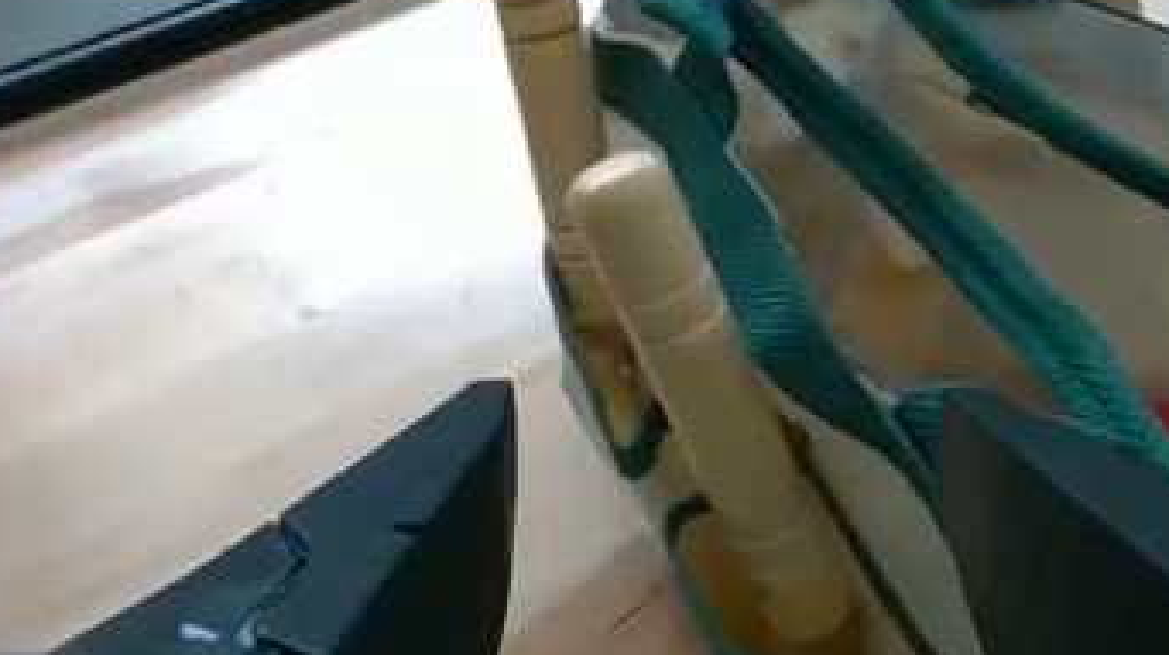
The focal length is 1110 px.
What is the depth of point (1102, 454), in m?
0.085
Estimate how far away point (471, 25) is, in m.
0.514
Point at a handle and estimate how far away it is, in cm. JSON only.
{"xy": [625, 200], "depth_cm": 17.0}
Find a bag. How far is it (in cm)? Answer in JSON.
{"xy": [1019, 200], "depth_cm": 21.9}
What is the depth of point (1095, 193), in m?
0.214
